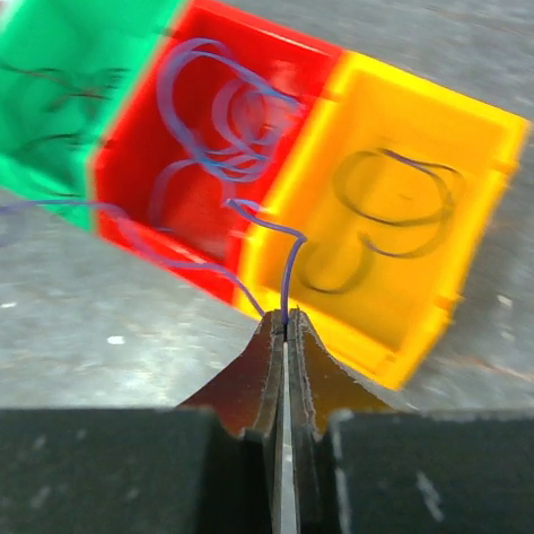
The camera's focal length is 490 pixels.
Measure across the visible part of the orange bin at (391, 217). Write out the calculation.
Actual size ≈ 12.4 cm
Edges: (279, 176), (471, 260)
Apparent size = √((471 - 279)² + (260 - 176)²) = 210 px
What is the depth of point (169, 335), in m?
0.370
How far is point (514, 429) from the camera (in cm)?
3.3
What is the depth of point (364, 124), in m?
0.369
